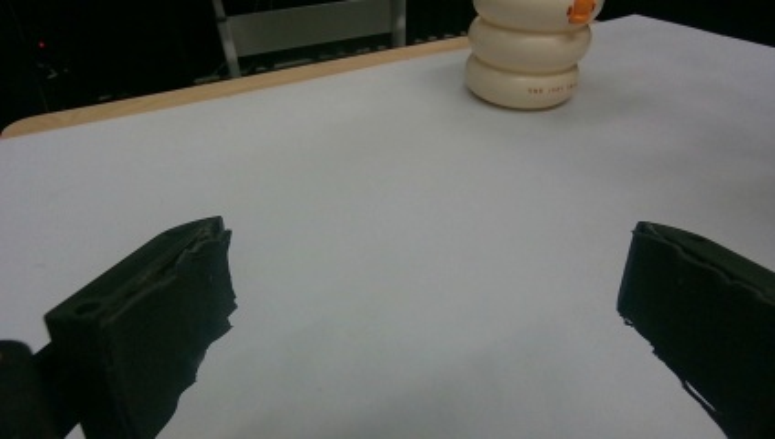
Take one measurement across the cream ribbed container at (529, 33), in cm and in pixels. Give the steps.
Actual size ≈ 9.1 cm
Edge pixels: (470, 54), (582, 54)
Size in pixels = 582 - 470 = 112 px
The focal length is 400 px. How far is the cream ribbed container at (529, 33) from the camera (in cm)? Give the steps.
Depth = focal length · actual size / size in pixels = 400 · 9.1 / 112 = 32.5 cm
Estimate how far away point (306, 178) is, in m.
0.273
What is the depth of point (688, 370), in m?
0.074
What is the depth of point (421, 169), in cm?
28.1
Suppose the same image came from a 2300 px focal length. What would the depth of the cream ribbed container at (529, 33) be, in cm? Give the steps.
Depth = focal length · actual size / size in pixels = 2300 · 9.1 / 112 = 186.9 cm
